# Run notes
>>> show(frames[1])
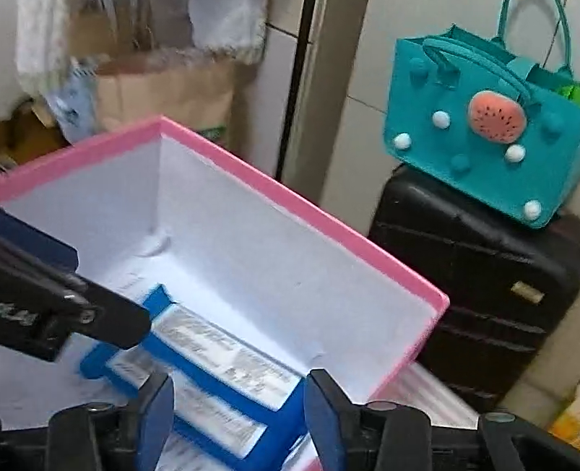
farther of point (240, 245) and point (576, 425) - Point (576, 425)
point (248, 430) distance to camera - 27 centimeters
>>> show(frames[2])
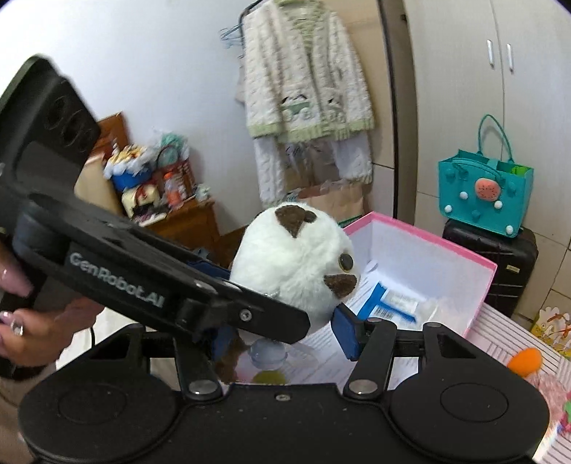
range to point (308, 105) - 99 centimeters
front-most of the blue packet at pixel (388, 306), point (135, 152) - The blue packet at pixel (388, 306)
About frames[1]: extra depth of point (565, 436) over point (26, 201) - 63 centimeters
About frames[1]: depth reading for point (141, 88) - 110 centimeters
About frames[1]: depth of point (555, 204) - 71 centimeters
